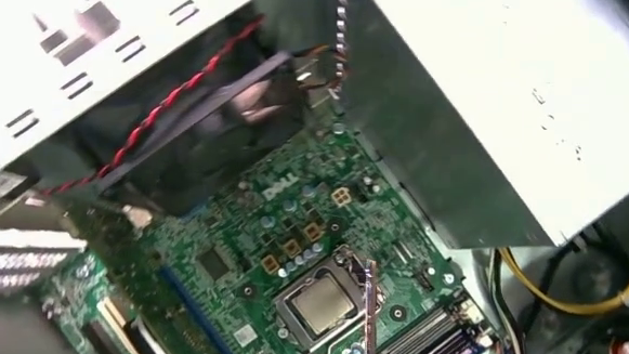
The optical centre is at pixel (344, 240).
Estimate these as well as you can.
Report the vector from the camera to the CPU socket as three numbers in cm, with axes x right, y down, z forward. [-1.6, 4.4, 29.5]
